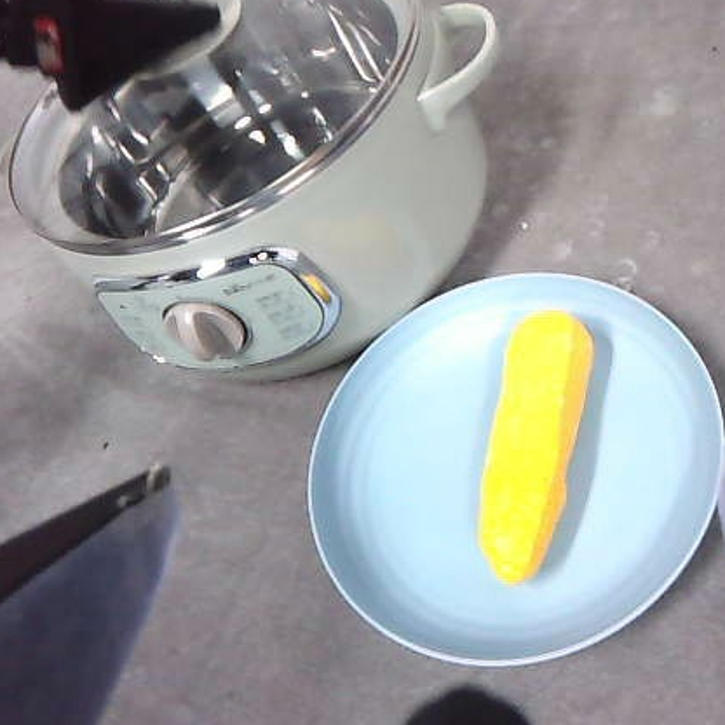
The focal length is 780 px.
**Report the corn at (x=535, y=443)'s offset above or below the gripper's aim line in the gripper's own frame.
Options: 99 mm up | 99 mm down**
99 mm down

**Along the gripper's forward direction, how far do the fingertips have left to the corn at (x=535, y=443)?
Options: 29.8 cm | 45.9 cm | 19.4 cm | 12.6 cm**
19.4 cm

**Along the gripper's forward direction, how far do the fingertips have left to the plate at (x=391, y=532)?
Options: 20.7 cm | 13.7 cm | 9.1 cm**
20.7 cm

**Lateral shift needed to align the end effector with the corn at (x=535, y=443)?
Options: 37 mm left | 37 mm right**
37 mm right

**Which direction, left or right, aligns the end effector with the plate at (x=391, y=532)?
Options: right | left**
left

